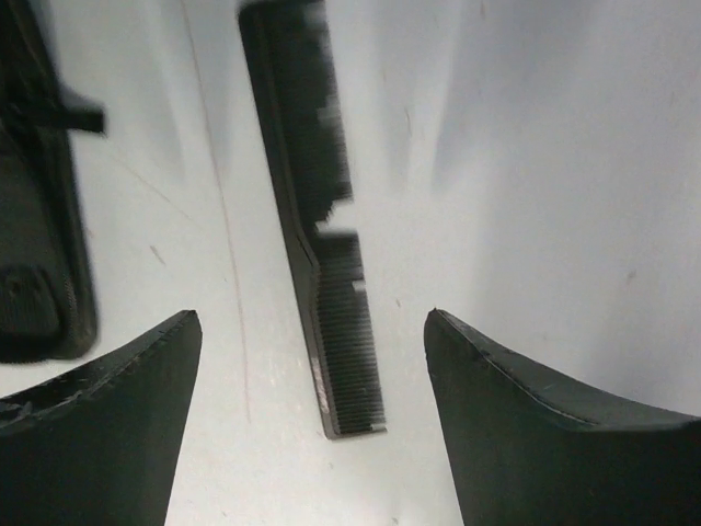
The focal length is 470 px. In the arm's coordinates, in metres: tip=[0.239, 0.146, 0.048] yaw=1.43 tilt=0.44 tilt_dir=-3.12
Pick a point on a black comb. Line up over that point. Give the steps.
Black comb: pixel (282, 26)
Spot straight below the gripper: (320, 267)
Offset right in the image ≈ -0.012 m
Offset up in the image ≈ 0.084 m
Image right, in the arm's axes = (cos(yaw), sin(yaw)) = (cos(1.43), sin(1.43)) = (0.140, 0.990)
Image up, in the arm's axes = (-sin(yaw), cos(yaw)) = (-0.990, 0.140)
Move = offset right · image right + offset up · image up = -0.012 · (0.140, 0.990) + 0.084 · (-0.990, 0.140) = (-0.085, 0.000) m
Target = tip + move = (0.239, 0.146) + (-0.085, 0.000) = (0.154, 0.146) m
Length of the move = √((-0.085)² + 0.000²) = 0.085 m
Lined up before moving (within 0.02 m)? 0.085 ≥ 0.02, so no
